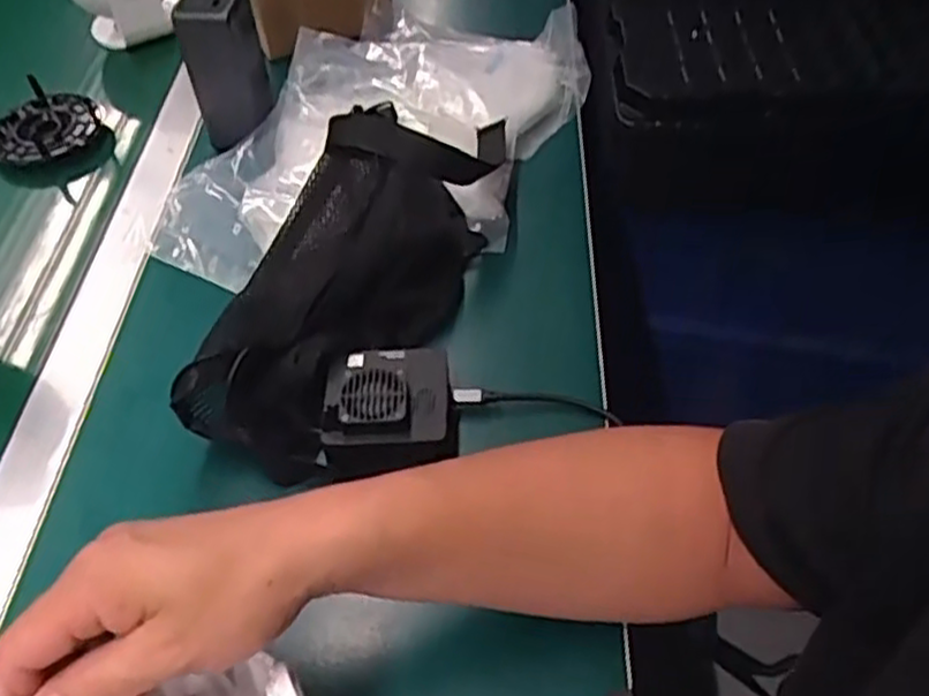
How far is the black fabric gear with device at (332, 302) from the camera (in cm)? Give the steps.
Endpoints: (501, 120), (284, 483)
Real size ≈ 28.5 cm
Size in pixels = √((501 − 284)² + (483 − 120)²) = 423 px
Focal length ≈ 820 px
Distance from the camera = focal length × real size ÷ size in pixels = 820 × 28.5 ÷ 423 = 55.2 cm
